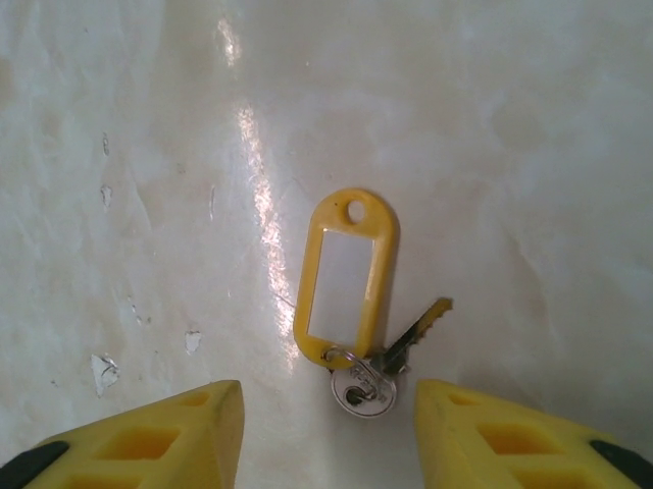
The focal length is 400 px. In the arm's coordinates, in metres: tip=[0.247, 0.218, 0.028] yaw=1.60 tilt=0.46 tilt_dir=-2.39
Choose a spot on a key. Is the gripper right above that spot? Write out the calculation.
Key: pixel (411, 334)
Where the gripper would land: (347, 373)
Error right in the image ≈ 0.016 m
Error up in the image ≈ 0.012 m
Image right, in the arm's axes = (cos(yaw), sin(yaw)) = (cos(1.60), sin(1.60)) = (-0.029, 1.000)
Image up, in the arm's axes = (-sin(yaw), cos(yaw)) = (-1.000, -0.029)
Move = error right × image right + error up × image up = 0.016 × (-0.029, 1.000) + 0.012 × (-1.000, -0.029) = (-0.012, 0.016) m
Goal = tip + move = (0.247, 0.218) + (-0.012, 0.016) = (0.235, 0.234) m
Distance to move = √((-0.012)² + 0.016²) = 0.02000 m
Lined up (within 0.02 m)? 0.02000 ≥ 0.02, so no
